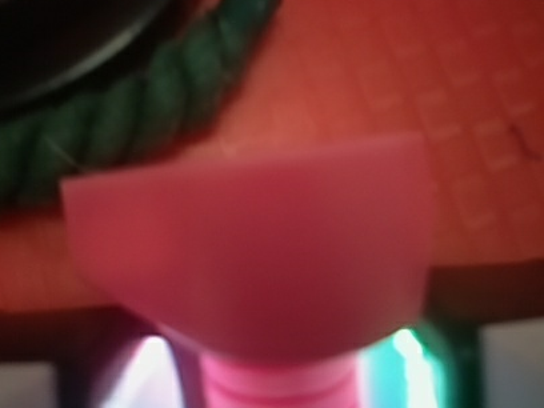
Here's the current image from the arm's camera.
- the surface at (315, 110) observed depth: 7.2 cm.
- depth at the surface at (500, 179): 7.5 cm.
- camera-to-surface at (194, 91) distance: 6.1 cm.
- the surface at (272, 92) distance from lens: 7.1 cm.
- true distance the surface at (319, 98) to the surface at (318, 86): 0.2 cm.
- the surface at (318, 86) range from camera: 7.3 cm.
- depth to the surface at (452, 36): 7.8 cm.
- the surface at (319, 98) z-depth: 7.2 cm.
